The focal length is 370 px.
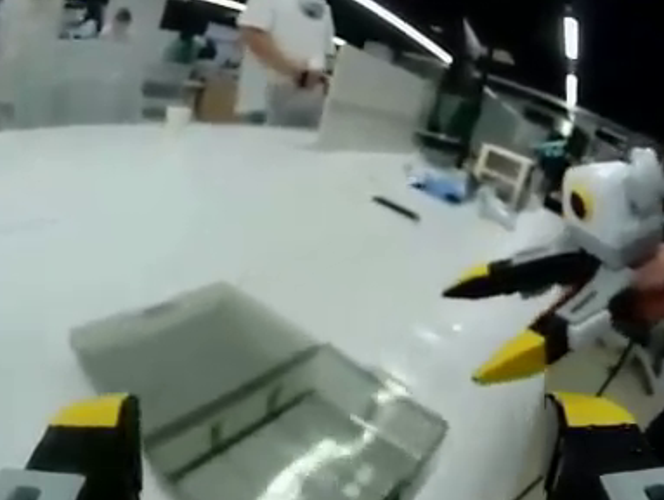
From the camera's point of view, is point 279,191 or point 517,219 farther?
point 517,219

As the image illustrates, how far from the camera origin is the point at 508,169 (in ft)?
3.81

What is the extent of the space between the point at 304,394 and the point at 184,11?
416.6 cm

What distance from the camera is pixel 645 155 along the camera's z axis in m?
0.18

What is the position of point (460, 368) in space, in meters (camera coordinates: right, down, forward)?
(0.135, 0.126, 0.360)

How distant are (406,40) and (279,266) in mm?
5310

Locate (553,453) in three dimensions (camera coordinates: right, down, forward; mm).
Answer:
(59, 55, 74)

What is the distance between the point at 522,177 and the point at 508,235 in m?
0.37

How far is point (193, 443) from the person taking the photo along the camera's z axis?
19.4 centimetres

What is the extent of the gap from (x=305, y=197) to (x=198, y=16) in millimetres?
3786

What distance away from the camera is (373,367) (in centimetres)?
33.6

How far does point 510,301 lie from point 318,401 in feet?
1.29

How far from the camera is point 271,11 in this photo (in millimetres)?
1348

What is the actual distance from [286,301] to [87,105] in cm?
100.8

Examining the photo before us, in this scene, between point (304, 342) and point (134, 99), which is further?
point (134, 99)

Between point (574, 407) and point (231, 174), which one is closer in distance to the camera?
point (574, 407)

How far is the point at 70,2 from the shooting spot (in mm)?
3031

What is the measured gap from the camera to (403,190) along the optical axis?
39.14 inches

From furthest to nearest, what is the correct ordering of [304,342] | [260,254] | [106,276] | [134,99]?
[134,99] → [260,254] → [106,276] → [304,342]

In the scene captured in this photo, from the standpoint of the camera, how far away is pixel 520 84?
4815 mm

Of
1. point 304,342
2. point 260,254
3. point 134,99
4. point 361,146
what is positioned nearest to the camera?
point 304,342

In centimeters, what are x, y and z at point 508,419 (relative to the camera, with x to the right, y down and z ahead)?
(17.0, 16.5, 30.1)

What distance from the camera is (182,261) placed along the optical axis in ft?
1.35
